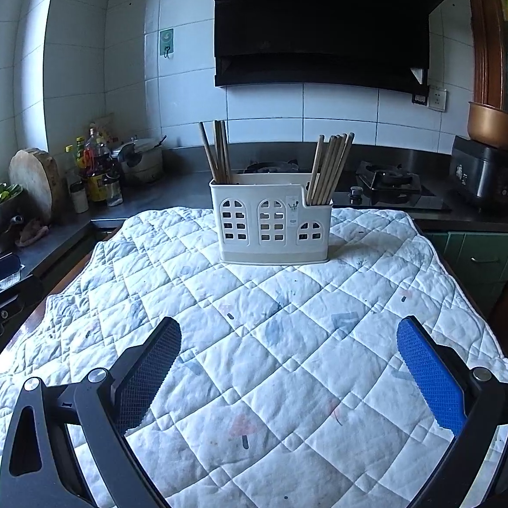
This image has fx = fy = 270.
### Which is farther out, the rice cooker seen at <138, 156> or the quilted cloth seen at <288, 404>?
the rice cooker

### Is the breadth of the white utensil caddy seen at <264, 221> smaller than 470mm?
yep

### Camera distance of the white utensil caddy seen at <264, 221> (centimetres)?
43.0cm

